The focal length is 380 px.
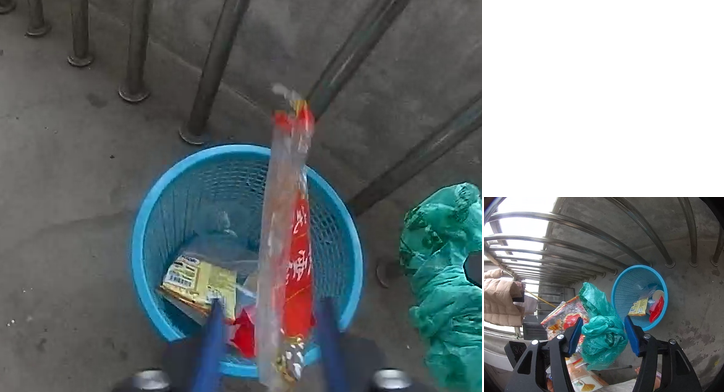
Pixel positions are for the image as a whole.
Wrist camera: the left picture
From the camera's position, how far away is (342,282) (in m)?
0.422

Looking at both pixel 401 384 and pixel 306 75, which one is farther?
pixel 306 75

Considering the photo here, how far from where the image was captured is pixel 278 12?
54.6 centimetres

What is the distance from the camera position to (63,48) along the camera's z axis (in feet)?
2.278

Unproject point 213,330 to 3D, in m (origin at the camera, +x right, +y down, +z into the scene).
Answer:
(-0.008, 0.037, 0.101)

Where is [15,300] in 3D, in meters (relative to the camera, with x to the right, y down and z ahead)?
(-0.350, 0.153, 0.493)

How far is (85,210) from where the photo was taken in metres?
0.579

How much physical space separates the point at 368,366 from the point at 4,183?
2.129 feet

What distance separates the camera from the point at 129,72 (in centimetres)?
63.4

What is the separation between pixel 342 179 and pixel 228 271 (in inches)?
13.04

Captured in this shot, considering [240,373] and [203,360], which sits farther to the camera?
[240,373]

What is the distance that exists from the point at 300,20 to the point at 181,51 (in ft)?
0.903

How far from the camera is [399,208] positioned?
2.375 feet

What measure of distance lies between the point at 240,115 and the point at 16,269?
1.596ft

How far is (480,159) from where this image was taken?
1.741 ft

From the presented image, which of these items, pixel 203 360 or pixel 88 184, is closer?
pixel 203 360

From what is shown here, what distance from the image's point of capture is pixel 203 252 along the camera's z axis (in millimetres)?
540
